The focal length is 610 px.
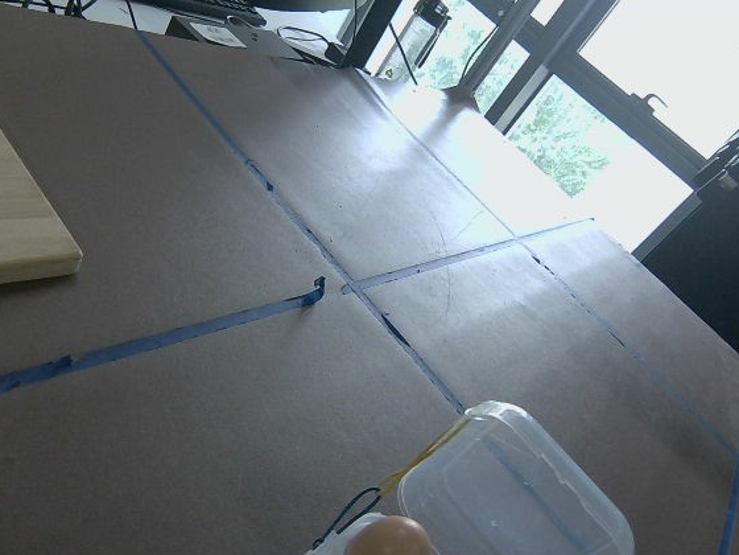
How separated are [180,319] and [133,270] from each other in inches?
1.90

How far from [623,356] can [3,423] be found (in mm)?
717

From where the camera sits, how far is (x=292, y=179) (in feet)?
2.122

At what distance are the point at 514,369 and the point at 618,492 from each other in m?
0.146

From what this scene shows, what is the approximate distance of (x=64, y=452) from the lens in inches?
12.11

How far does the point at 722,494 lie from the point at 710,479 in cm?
2.0

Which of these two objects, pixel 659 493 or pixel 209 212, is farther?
pixel 659 493

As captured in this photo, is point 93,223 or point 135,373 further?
point 93,223

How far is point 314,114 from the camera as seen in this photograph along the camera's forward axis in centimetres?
80.9

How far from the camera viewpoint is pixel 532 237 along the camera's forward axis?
94.4 cm

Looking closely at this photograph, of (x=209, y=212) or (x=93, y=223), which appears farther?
(x=209, y=212)

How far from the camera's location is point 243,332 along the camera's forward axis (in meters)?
0.440

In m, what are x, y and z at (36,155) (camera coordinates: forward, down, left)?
(0.456, -0.090, 0.244)

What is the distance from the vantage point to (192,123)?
0.615 meters

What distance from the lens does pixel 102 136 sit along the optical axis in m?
0.517

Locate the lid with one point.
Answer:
(511, 500)

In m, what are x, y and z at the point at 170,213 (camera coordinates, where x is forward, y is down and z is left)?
(0.494, -0.051, 0.158)

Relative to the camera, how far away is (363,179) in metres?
0.747
